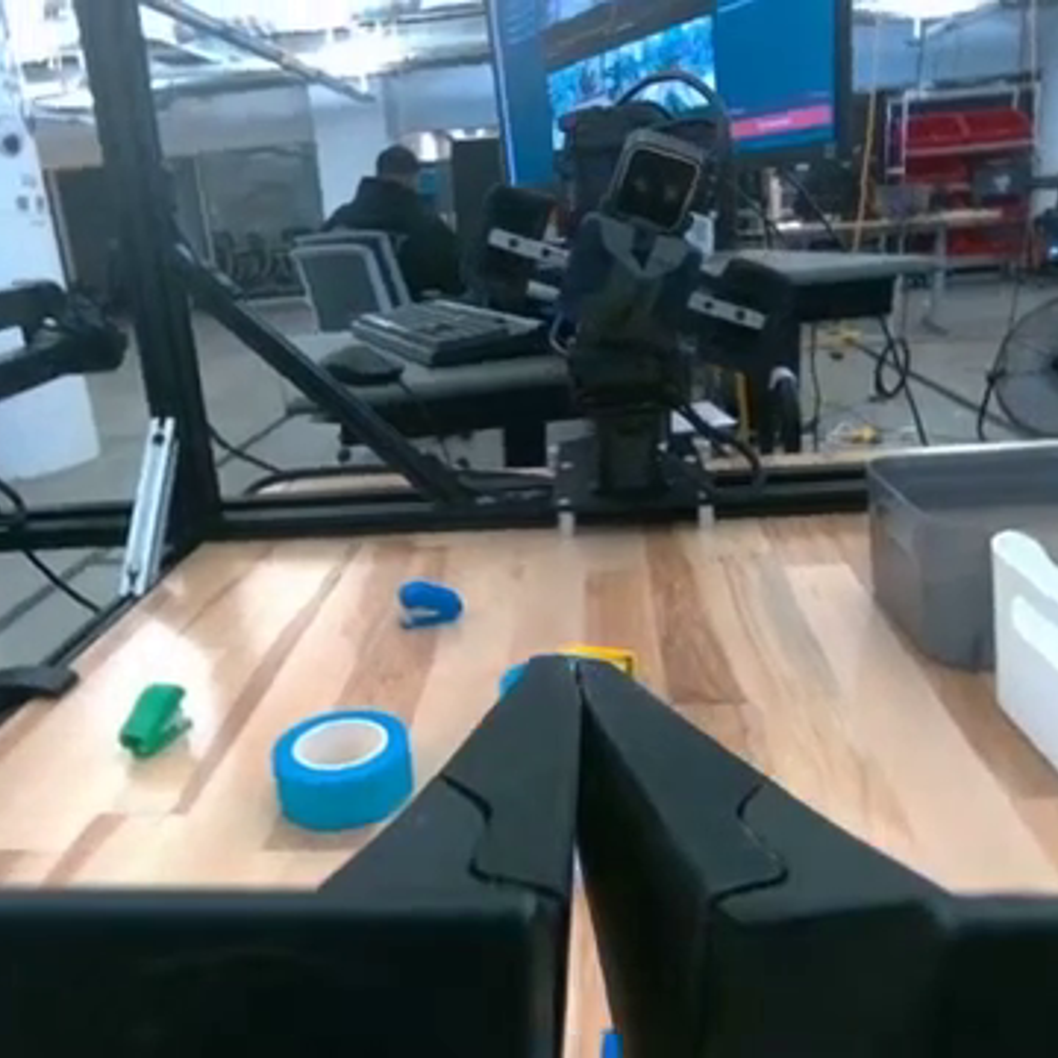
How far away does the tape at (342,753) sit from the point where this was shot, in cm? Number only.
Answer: 43.8
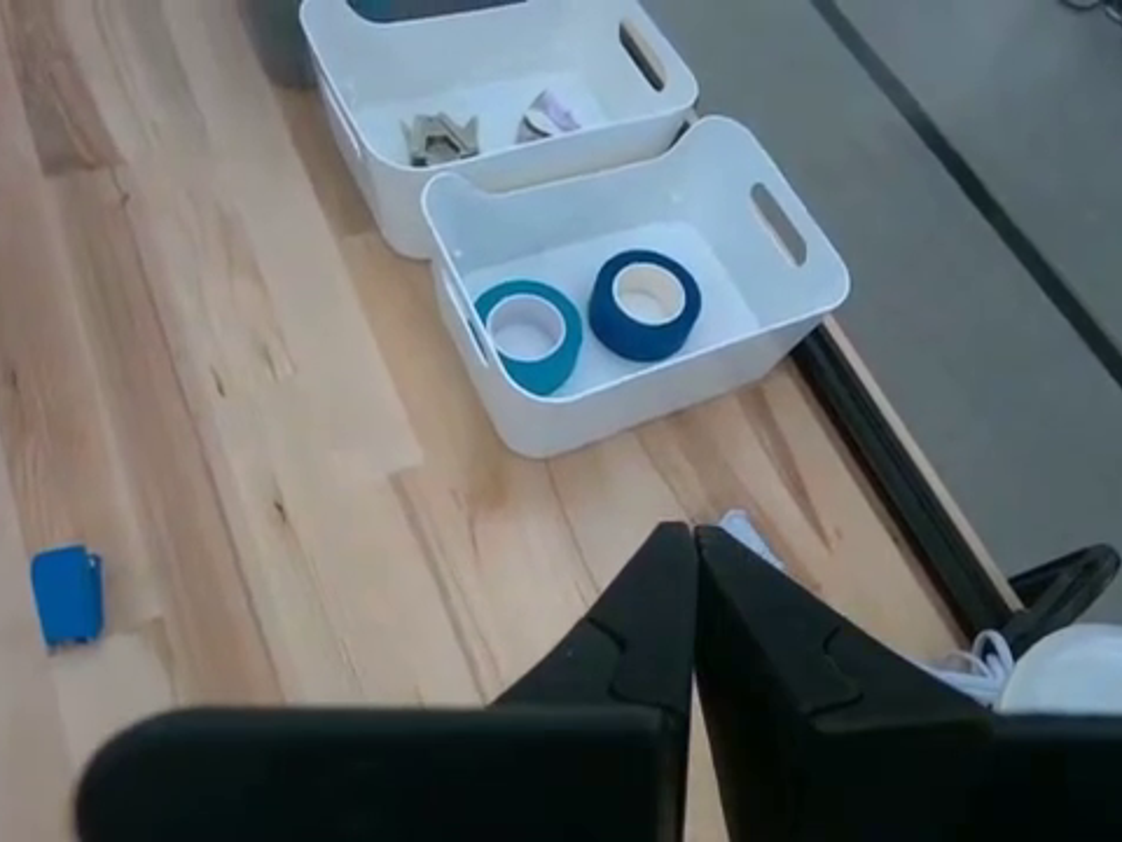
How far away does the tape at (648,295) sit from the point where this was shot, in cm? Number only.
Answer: 43.7
